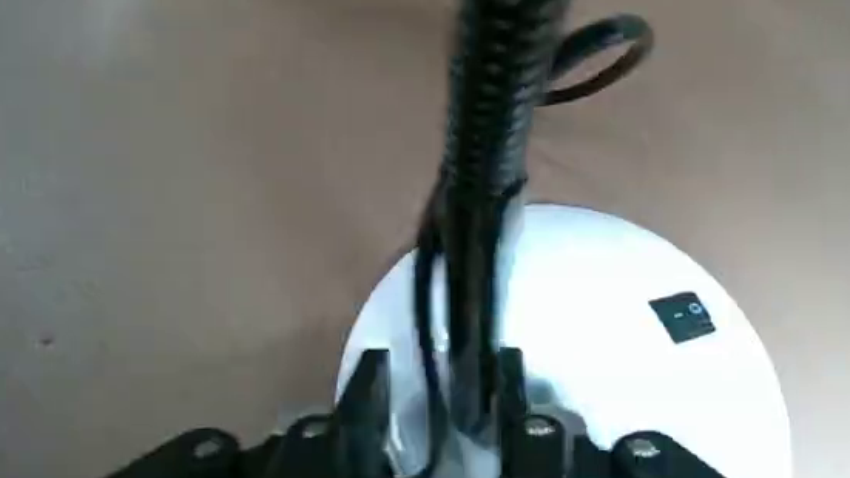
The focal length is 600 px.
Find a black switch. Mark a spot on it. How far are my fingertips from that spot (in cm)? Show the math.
Where the fingertips would meet: pixel (446, 381), depth ≈ 15.6 cm
Black switch: pixel (682, 313), depth ≈ 19.9 cm
Ahead = object depth - fingertip depth = 19.9 - 15.6 = 4.3 cm
Right of the fingertips ≈ 7.6 cm
Down from the fingertips ≈ -0.9 cm
Total distance = sqrt(ahead^2 + right^2 + down^2) = sqrt(4.3^2 + 7.6^2 + (-0.9)^2) = 8.8 cm
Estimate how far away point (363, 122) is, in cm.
26.3
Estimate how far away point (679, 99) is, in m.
0.285
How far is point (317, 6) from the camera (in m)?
0.307
